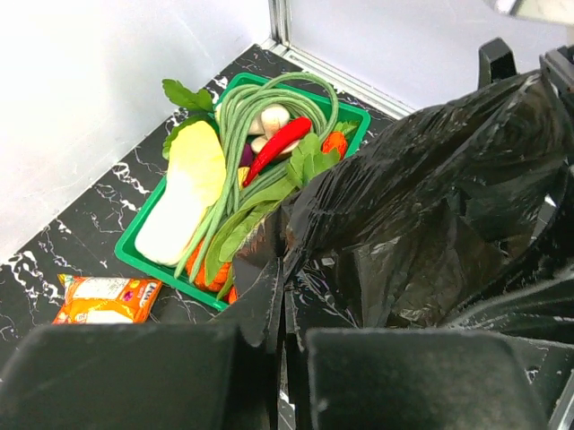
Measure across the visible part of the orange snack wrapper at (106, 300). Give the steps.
Physical span ≈ 11.8 cm
Opposite edges: (65, 299), (153, 303)
Span in pixels = √((153 - 65)² + (303 - 299)²) = 88 px
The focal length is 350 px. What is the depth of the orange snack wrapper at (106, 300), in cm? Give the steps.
Distance from the camera = focal length · physical span / span in pixels = 350 · 11.8 / 88 = 46.9 cm
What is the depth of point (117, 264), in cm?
54.1
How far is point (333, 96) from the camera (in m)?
0.558
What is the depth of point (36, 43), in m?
0.420
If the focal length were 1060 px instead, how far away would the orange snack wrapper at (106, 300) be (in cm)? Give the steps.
Distance from the camera = focal length · physical span / span in pixels = 1060 · 11.8 / 88 = 142.1 cm
